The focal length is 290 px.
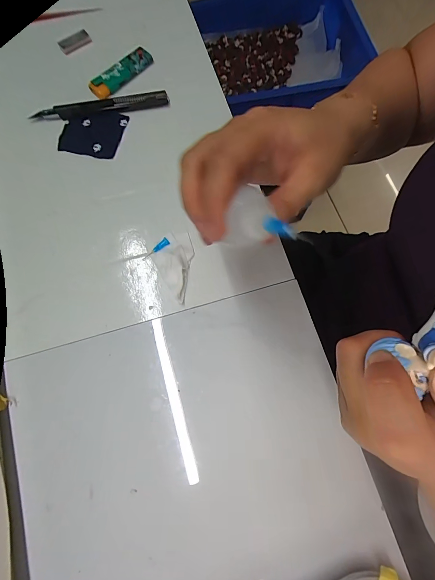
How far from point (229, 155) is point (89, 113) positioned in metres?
0.252

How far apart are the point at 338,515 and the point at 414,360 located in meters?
0.185

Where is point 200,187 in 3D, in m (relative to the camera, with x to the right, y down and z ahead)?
(-0.010, -0.057, 0.162)

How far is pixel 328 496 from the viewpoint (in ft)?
0.784

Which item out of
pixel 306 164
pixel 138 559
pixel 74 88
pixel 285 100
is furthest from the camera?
pixel 285 100

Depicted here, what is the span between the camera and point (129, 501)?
240 mm

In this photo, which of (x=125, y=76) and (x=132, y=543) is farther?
(x=125, y=76)

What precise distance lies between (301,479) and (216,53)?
1.068 metres

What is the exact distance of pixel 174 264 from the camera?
0.268 meters

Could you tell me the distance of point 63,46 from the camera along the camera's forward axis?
338mm

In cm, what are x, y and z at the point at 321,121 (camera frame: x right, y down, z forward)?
(6.4, -10.3, 18.0)

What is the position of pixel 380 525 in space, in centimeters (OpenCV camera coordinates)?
(12.3, 17.8, 22.2)

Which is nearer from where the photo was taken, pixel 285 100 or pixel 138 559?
pixel 138 559

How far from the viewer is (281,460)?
254mm

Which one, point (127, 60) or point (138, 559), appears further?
point (127, 60)

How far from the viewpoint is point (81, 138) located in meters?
0.313

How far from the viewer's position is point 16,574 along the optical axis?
20.3cm

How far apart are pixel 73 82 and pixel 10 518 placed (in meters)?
0.470

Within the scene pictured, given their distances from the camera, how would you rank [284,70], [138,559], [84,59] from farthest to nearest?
[284,70] > [84,59] > [138,559]

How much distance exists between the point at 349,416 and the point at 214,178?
13.7cm

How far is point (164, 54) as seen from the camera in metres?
0.415

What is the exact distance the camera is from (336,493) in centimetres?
23.9

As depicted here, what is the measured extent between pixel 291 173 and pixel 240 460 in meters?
0.232
